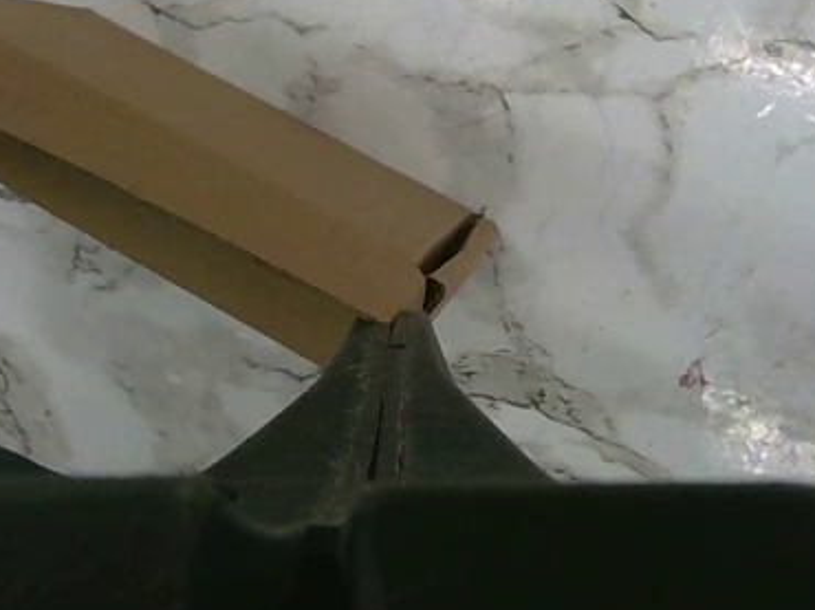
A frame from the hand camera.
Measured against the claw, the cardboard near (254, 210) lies left.
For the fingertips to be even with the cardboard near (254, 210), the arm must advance 2 cm.
